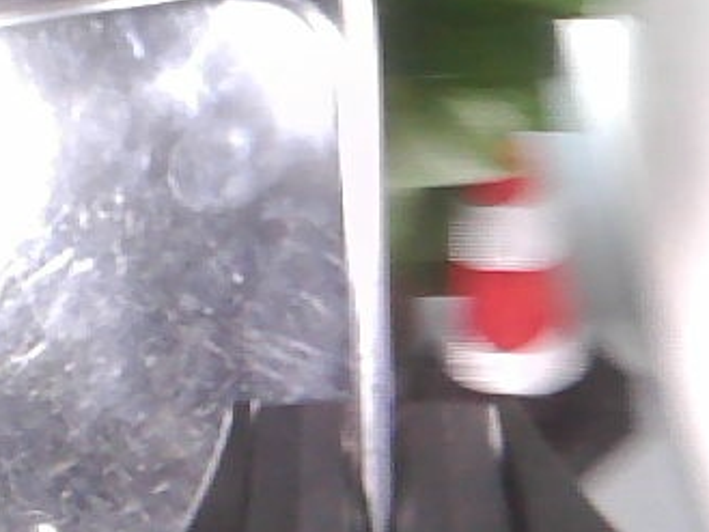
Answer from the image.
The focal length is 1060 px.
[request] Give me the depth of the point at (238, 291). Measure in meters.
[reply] about 0.150 m
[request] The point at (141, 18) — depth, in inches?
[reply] about 6.2 in
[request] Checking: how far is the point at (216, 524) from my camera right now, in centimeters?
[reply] about 9.4 cm
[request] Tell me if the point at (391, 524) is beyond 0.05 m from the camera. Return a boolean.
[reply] true
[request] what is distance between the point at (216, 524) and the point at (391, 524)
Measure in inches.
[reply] about 0.6 in
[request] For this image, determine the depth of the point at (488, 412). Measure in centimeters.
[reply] about 10.7 cm
